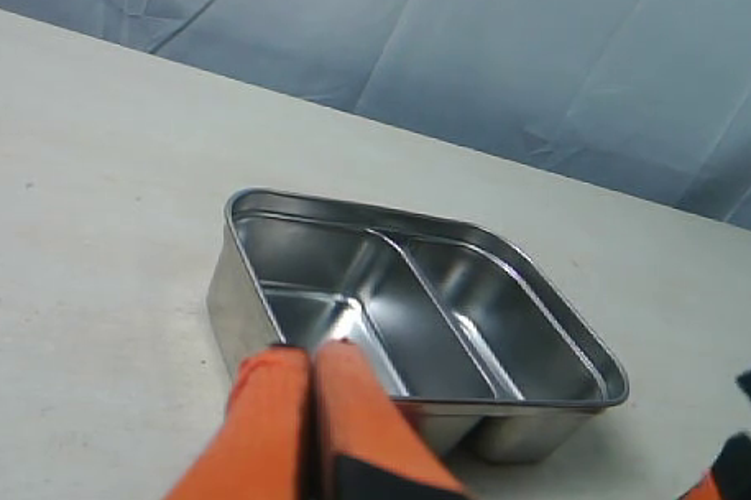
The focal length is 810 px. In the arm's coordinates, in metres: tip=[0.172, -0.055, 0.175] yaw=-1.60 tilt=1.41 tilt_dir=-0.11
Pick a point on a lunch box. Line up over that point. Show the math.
Lunch box: at (229, 308)
Spot straight below the gripper: below the image
Gap right in the image ≈ 0.044 m
Gap up in the image ≈ 0.237 m
Image right, in the arm's axes = (cos(yaw), sin(yaw)) = (cos(-1.60), sin(-1.60)) = (-0.029, -1.000)
Image up, in the arm's axes = (-sin(yaw), cos(yaw)) = (1.000, -0.029)
Move = gap right × image right + gap up × image up = 0.044 × (-0.029, -1.000) + 0.237 × (1.000, -0.029) = (0.236, -0.051) m
Goal = tip + move = (0.172, -0.055) + (0.236, -0.051) = (0.408, -0.106) m
Length of the move = √(0.236² + (-0.051)²) = 0.241 m
Already lined up (within 0.02 m)? 0.241 ≥ 0.02, so no
